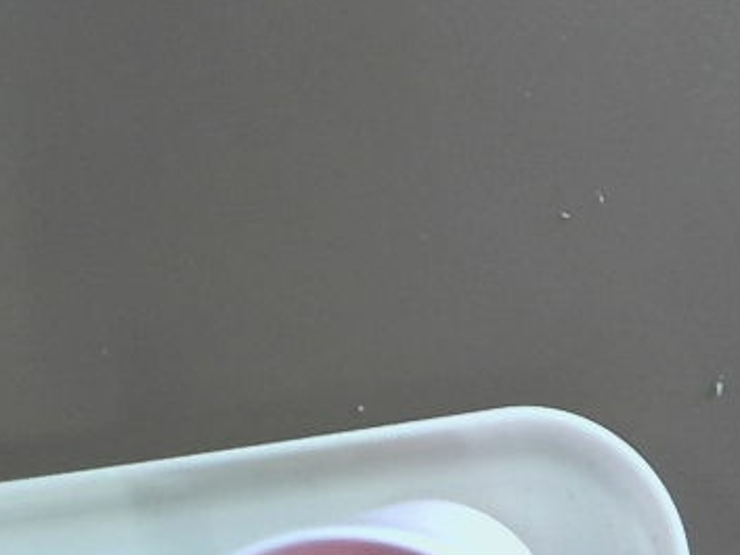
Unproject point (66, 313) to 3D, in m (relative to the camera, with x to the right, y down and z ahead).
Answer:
(-0.077, 0.009, 0.257)

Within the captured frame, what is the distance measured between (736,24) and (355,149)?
0.099 metres

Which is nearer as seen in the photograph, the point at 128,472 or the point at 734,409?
the point at 734,409

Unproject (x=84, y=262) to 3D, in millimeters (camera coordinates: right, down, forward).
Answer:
(-72, -4, 257)

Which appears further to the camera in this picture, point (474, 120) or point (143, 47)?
point (143, 47)

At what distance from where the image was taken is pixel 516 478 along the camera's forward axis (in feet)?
0.743

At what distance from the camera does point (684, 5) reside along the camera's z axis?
22.8cm

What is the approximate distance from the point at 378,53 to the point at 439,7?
0.019 m

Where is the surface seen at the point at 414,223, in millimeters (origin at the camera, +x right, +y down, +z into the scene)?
(11, -13, 239)

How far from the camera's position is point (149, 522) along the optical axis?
246 millimetres

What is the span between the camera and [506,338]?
0.232 meters

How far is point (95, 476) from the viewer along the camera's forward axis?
24.9 centimetres

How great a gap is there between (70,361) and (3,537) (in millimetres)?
45

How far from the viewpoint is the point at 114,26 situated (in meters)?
0.260

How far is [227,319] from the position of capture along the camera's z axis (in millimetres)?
248

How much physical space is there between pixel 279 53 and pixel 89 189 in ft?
0.199

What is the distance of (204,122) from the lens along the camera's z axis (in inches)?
9.96

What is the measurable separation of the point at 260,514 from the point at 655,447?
0.310 feet

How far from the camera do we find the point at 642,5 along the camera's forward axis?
230mm

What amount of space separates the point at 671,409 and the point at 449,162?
0.079m

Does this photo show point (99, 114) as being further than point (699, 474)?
Yes
